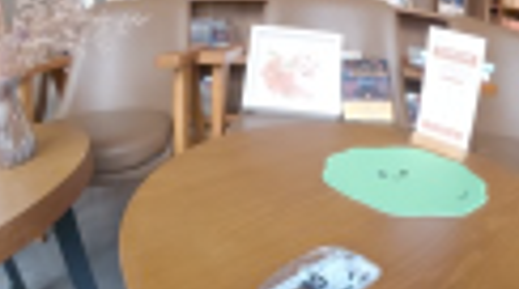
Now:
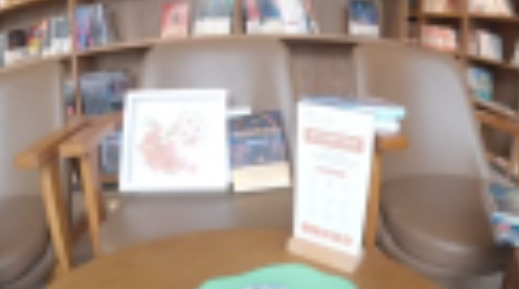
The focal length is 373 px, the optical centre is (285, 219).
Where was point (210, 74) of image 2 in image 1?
[326, 21]
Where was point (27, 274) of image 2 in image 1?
[145, 164]
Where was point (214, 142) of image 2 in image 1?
[329, 76]
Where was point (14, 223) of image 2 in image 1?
[134, 123]
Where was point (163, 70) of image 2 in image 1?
[284, 11]
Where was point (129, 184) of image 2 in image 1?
[251, 101]
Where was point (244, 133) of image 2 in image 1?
[355, 73]
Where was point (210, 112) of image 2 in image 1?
[327, 51]
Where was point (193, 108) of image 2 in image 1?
[311, 46]
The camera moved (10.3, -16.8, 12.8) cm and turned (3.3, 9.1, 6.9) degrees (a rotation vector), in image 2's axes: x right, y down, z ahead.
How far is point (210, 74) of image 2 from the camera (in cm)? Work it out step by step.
In image 1: (326, 21)
Lens distortion: too large to triangulate
Estimated depth ≈ 102.3 cm
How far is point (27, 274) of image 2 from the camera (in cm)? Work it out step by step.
In image 1: (145, 164)
Lens distortion: too large to triangulate
Estimated depth ≈ 71.4 cm
